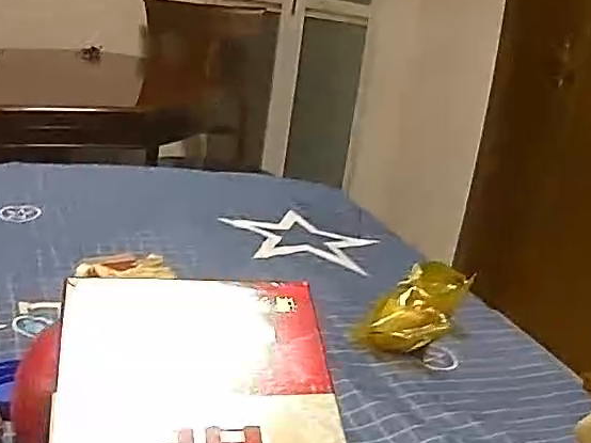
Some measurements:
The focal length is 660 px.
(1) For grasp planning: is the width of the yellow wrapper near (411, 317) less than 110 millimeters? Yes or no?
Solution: yes
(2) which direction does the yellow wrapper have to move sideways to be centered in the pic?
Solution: left
